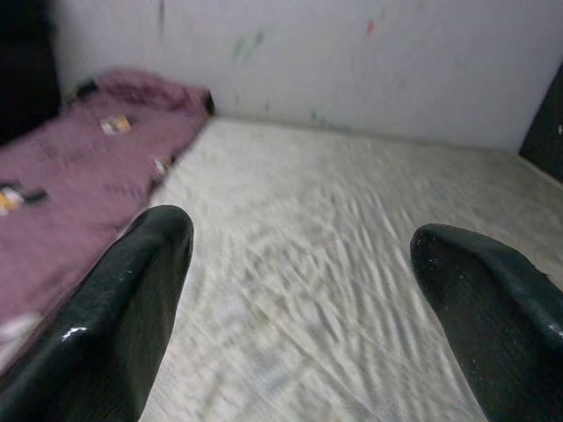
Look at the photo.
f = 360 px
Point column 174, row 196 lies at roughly 0.848 metres from the camera.
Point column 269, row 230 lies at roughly 0.773 metres from the camera.
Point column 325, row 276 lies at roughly 0.665 metres from the camera.
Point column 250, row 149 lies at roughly 1.146 metres from the camera.
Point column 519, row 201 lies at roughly 1.051 metres from the camera.
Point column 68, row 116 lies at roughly 1.134 metres from the camera.
